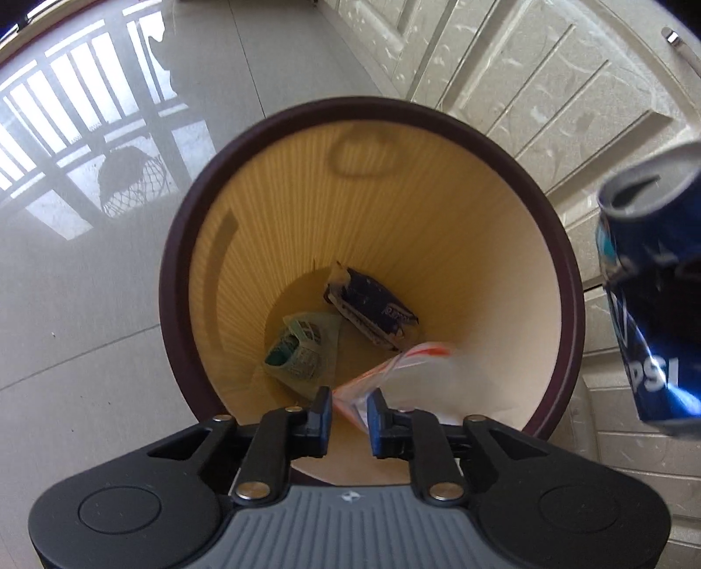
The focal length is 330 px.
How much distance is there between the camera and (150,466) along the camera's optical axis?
0.061m

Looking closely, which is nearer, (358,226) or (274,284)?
(358,226)

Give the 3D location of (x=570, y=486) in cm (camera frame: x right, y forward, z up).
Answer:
(4.8, 5.3, -3.6)

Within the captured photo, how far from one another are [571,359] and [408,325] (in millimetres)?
232

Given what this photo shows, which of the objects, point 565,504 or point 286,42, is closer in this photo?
point 565,504

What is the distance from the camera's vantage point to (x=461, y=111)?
1.069 feet

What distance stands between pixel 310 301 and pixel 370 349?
0.312 feet

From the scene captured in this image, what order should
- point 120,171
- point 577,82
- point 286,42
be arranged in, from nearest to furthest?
point 577,82 < point 120,171 < point 286,42

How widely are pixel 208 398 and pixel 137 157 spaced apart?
0.513m

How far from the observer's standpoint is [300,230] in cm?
29.7

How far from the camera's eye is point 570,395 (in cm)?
15.9

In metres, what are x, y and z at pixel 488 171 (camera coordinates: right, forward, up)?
(0.098, 0.201, 0.105)

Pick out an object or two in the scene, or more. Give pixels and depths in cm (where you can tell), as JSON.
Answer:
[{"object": "round bin", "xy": [565, 280], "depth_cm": 18.1}, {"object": "clear plastic bag", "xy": [408, 372]}, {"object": "dark blue wrapper", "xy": [373, 309], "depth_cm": 38.1}, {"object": "crumpled green packet", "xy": [302, 352], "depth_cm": 34.9}]

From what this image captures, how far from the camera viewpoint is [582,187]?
0.218 meters

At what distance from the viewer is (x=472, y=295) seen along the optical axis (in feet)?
0.919

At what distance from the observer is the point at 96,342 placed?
14.07 inches

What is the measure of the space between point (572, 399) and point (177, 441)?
38.3 centimetres

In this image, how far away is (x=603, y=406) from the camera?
0.258 meters
